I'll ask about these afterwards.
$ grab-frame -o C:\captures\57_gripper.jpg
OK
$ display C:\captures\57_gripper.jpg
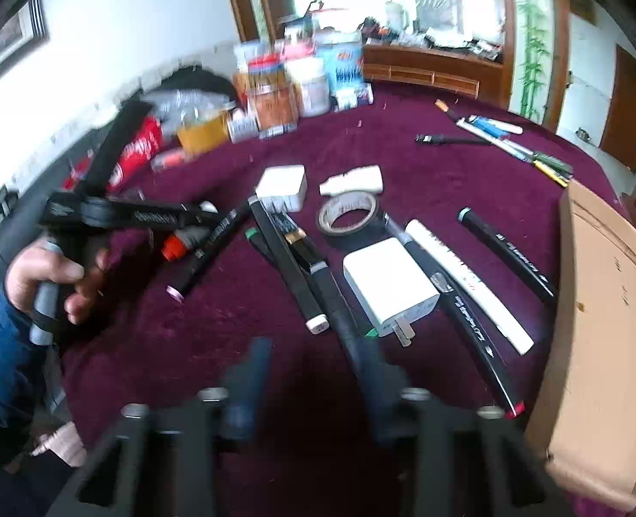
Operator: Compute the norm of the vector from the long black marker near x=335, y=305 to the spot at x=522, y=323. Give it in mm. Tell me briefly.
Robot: Somewhere around 147 mm.
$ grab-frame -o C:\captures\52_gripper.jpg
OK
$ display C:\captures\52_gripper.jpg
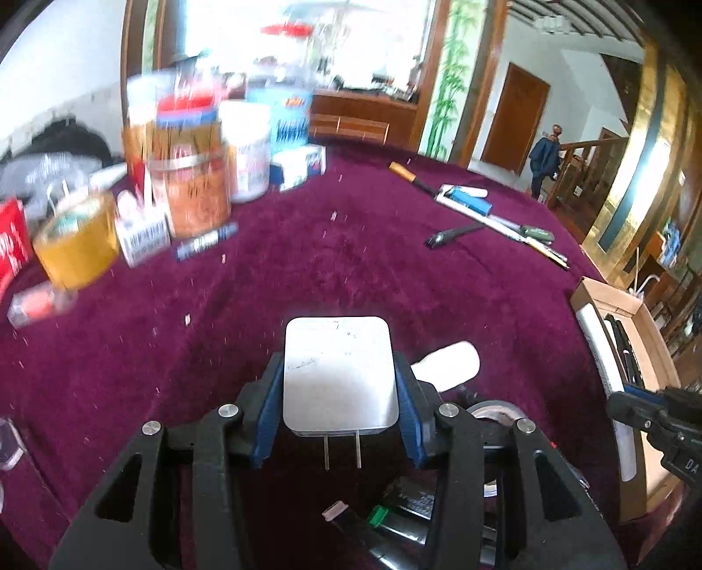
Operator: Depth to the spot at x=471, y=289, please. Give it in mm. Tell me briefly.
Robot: Around 240 mm.
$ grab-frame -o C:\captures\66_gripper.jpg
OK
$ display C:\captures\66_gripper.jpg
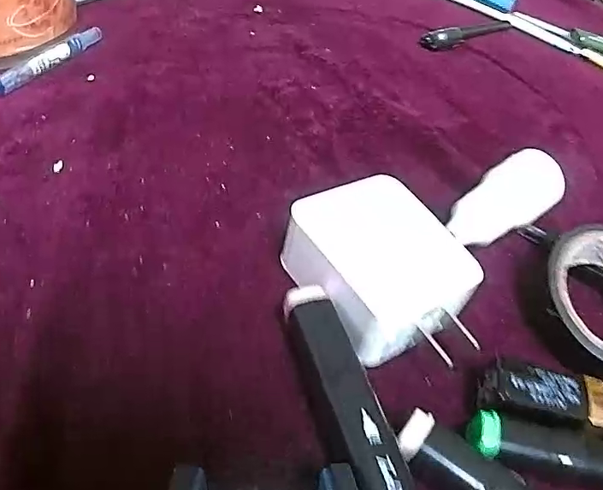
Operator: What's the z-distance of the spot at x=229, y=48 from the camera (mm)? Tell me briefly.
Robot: 271 mm or so.
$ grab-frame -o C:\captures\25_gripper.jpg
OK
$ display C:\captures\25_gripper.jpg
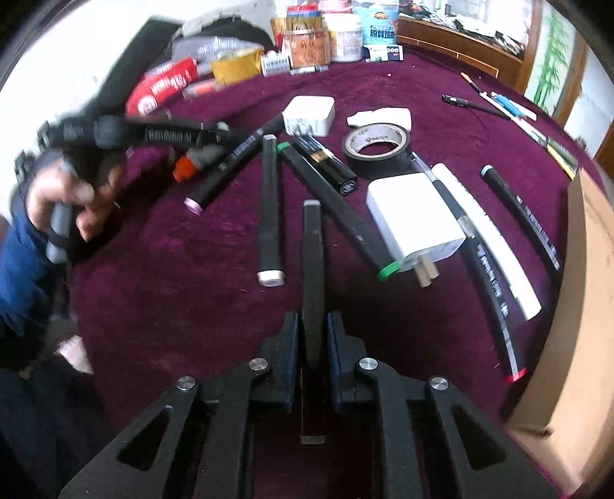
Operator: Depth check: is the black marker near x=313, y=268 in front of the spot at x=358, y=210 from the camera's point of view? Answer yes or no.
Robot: Yes.
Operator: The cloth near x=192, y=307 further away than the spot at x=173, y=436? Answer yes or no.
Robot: Yes.
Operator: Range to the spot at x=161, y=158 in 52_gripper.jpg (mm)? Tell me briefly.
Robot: It's about 176 mm away.
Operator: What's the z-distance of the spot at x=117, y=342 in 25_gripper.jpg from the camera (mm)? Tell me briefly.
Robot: 134 mm from the camera.
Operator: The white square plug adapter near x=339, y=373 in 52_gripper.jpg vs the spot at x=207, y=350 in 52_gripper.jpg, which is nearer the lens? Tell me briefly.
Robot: The white square plug adapter near x=339, y=373 in 52_gripper.jpg is closer.
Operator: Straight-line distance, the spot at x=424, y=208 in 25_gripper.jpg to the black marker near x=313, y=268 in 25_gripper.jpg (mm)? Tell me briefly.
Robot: The distance is about 76 mm.
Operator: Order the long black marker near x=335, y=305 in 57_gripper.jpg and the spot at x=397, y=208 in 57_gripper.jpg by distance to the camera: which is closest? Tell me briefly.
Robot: Closer: the long black marker near x=335, y=305 in 57_gripper.jpg
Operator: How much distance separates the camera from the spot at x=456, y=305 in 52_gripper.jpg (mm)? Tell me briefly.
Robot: 221 mm from the camera.
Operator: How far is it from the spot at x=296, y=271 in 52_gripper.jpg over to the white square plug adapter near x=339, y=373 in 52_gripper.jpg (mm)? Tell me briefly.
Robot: Looks like 133 mm.
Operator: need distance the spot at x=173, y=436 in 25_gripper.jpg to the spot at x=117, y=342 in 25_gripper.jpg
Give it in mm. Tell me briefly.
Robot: Somewhere around 149 mm.
